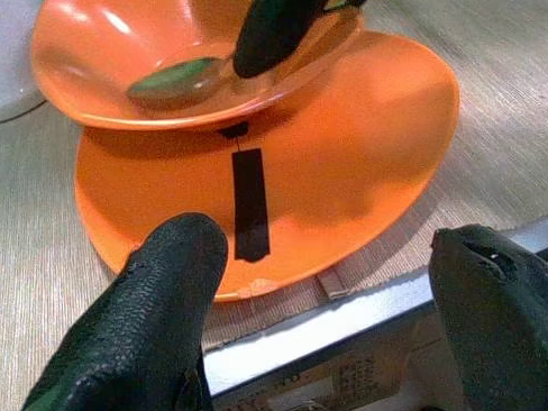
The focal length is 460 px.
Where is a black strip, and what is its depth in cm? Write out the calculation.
Pixel: (250, 201)
Endpoints: (235, 206), (267, 205)
Size in pixels = sqrt((267 - 235)^2 + (206 - 205)^2) = 32 px
Real size: about 1.6 cm
Depth = focal length * real size / size in pixels = 460 * 1.6 / 32 = 23.0 cm
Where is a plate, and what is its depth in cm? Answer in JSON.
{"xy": [362, 153], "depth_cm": 25.0}
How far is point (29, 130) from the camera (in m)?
0.31
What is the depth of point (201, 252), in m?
0.09
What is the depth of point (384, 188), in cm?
22.9
